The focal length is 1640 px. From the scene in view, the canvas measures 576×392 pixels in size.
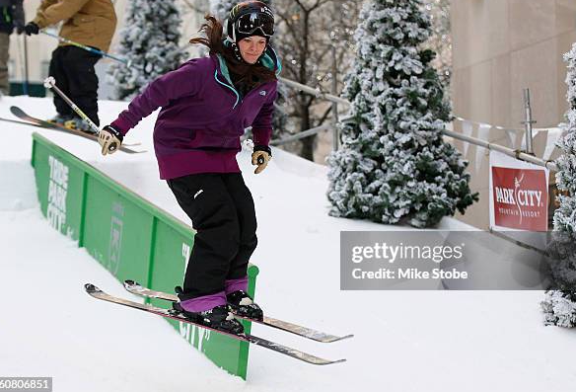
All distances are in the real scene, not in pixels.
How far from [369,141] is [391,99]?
49cm

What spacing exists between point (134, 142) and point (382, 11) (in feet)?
16.4

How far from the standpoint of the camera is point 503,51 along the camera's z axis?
1022 inches

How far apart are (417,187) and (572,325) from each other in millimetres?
4555

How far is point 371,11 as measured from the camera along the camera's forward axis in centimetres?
1748

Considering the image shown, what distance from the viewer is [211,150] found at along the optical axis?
9228 mm

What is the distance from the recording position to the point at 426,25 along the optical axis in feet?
57.3

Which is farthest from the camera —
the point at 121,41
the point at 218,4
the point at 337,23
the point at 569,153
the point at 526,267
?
the point at 337,23

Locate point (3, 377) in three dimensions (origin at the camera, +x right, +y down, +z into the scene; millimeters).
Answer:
(-1562, 996, 9005)

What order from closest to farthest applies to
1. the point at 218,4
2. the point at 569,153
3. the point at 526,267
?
the point at 569,153, the point at 526,267, the point at 218,4

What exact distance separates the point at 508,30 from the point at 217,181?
17110 millimetres

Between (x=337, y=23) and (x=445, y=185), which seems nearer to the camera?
(x=445, y=185)

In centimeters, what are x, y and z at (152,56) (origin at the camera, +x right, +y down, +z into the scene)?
(-222, -227, 2680)

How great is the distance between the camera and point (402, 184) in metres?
16.6

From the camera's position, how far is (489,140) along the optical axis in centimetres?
1822

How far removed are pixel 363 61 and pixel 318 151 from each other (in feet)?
193

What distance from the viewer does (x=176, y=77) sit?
8688mm

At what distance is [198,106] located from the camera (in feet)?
29.1

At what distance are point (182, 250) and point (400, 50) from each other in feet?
22.9

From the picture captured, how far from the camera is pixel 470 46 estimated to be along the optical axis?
2844cm

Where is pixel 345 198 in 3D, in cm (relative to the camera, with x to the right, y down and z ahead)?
(59, 3, 1689)

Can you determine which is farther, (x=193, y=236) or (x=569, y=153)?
(x=569, y=153)

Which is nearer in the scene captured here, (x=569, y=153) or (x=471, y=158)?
(x=569, y=153)
